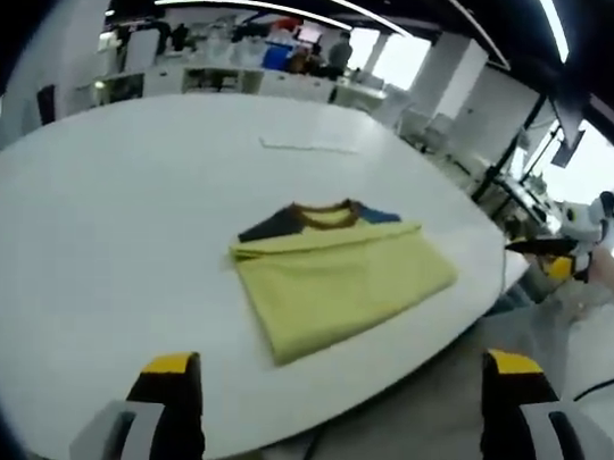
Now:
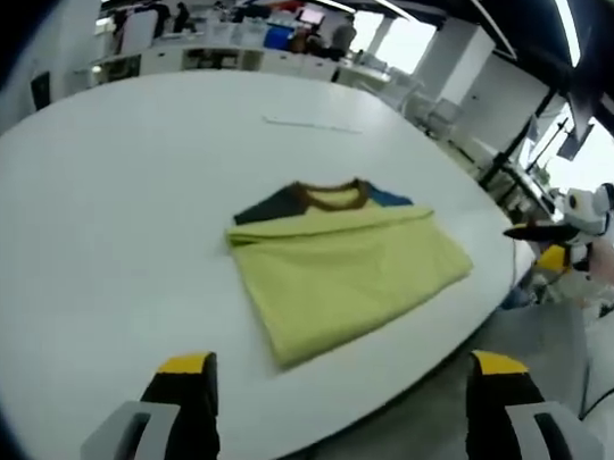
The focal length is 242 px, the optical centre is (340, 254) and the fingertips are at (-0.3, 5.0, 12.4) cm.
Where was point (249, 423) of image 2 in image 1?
[247, 410]
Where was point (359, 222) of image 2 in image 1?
[351, 238]
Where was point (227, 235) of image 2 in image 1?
[232, 252]
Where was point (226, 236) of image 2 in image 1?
[231, 253]
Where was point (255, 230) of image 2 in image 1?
[257, 246]
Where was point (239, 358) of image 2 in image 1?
[238, 355]
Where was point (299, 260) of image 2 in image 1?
[296, 272]
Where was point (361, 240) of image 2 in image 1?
[352, 253]
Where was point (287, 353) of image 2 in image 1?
[283, 350]
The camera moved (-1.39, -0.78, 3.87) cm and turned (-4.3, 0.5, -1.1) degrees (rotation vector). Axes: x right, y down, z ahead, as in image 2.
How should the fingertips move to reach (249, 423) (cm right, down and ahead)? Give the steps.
Match in image 1: (247, 410)
Lens distortion: too large to triangulate
Depth: about 15.4 cm
Right of the camera: about -7.6 cm
Down from the camera: about 14.0 cm
From the fingertips = (right, down, depth) - fingertips = (-7.6, 14.0, 15.4) - (-0.3, 5.0, 12.4) = (-7.3, 9.0, 3.0) cm
Is that point where the fingertips would close? no
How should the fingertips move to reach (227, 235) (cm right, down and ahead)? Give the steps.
Match in image 1: (232, 252)
Lens distortion: small
Corrected for the turn = (232, 252) rotated by (4.3, -0.5, 1.1) degrees = (229, 232)
Disparity in y = 232 - 235 = -3 px, too small to triangulate
Depth: about 24.8 cm
Right of the camera: about -12.5 cm
Down from the camera: about -2.1 cm
From the fingertips = (right, down, depth) - fingertips = (-12.5, -2.1, 24.8) - (-0.3, 5.0, 12.4) = (-12.2, -7.1, 12.4) cm
Is that point where the fingertips would close? no
